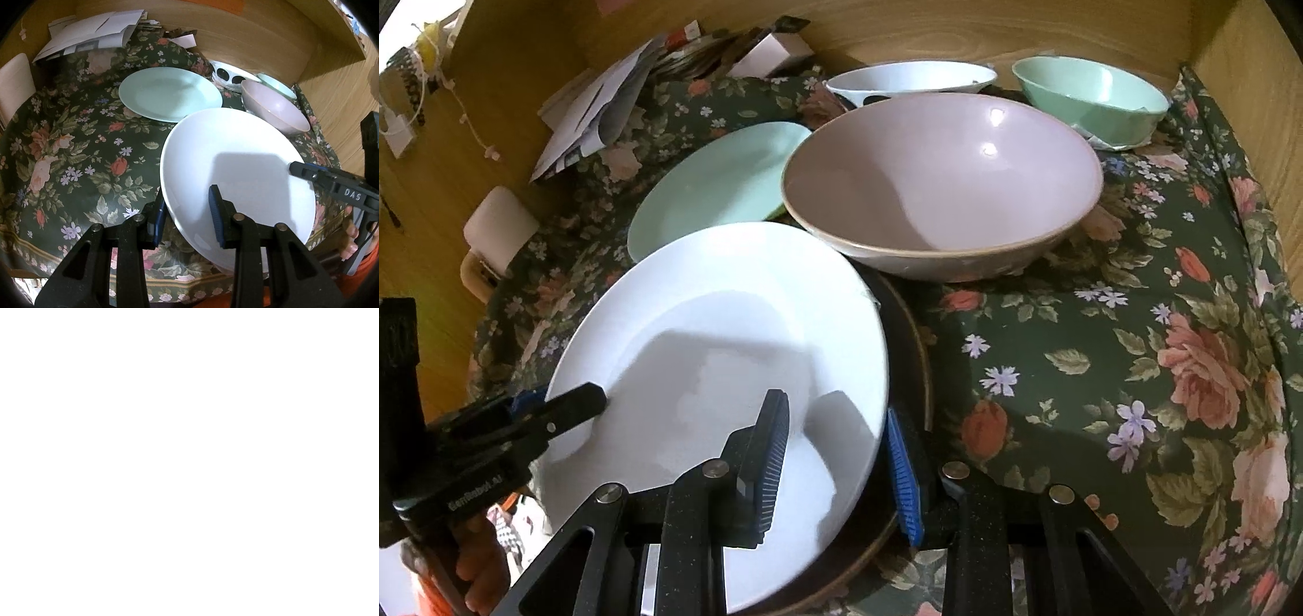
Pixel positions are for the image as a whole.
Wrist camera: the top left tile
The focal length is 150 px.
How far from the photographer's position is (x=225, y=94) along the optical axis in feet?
0.955

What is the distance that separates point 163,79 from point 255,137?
0.714ft

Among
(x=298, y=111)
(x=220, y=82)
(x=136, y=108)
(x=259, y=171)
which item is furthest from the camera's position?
(x=220, y=82)

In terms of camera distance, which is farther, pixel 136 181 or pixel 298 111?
pixel 298 111

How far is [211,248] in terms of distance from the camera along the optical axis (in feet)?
0.267

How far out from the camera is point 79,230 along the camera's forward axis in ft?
0.308

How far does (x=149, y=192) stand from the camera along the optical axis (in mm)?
131

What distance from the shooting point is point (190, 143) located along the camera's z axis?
0.150 meters

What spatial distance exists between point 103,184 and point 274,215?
0.182 metres

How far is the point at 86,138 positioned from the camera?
6.05 inches

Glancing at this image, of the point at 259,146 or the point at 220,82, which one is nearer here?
the point at 259,146

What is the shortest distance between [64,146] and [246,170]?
9.12 inches

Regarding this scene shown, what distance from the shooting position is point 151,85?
257mm

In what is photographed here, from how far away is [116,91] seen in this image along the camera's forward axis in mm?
223

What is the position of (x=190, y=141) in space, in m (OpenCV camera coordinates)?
(0.001, -0.011, 0.150)

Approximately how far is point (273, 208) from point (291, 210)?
2.9cm

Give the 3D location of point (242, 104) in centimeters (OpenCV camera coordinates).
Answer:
(11.2, -10.4, 28.7)
